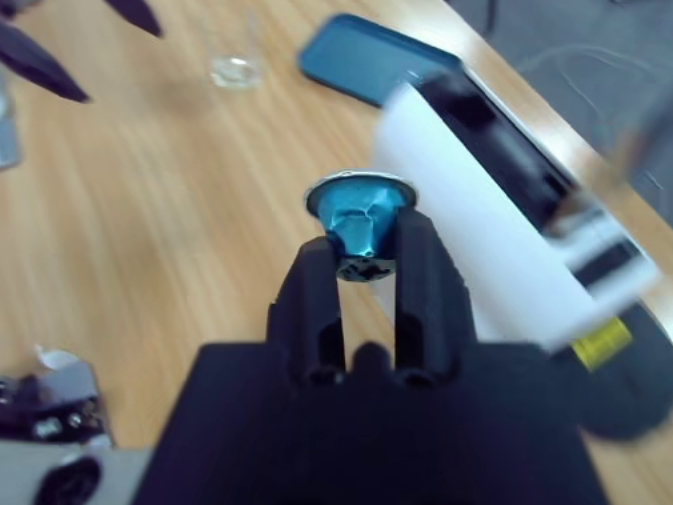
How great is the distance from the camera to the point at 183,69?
1.872ft

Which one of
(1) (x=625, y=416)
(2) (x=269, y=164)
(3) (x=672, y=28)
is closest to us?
(1) (x=625, y=416)

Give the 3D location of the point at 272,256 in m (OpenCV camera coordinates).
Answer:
(-0.070, 0.004, 0.443)

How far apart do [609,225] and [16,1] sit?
41.2cm

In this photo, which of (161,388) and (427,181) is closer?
(427,181)

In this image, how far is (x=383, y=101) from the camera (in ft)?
1.88

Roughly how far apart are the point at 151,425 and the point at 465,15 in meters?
2.30

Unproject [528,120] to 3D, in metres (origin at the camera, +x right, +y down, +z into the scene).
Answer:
(0.294, -0.203, 0.585)

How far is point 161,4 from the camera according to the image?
636mm

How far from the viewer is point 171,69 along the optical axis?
0.57 metres

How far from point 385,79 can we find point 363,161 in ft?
0.56

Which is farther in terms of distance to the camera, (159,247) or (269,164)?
(269,164)

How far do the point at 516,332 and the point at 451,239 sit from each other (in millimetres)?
72

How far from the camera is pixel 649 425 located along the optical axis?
222mm

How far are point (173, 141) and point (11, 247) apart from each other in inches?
7.97

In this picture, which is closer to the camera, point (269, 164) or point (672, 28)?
point (269, 164)

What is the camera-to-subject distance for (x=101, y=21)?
1.985 ft

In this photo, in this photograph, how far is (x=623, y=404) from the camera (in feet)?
0.74

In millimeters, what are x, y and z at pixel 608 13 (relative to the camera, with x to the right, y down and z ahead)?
(1600, -1410, 2184)

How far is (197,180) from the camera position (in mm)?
484

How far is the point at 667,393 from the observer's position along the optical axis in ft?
0.76

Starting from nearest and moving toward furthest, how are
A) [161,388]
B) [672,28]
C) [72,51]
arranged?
1. [161,388]
2. [72,51]
3. [672,28]

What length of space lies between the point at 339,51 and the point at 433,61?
0.503 feet
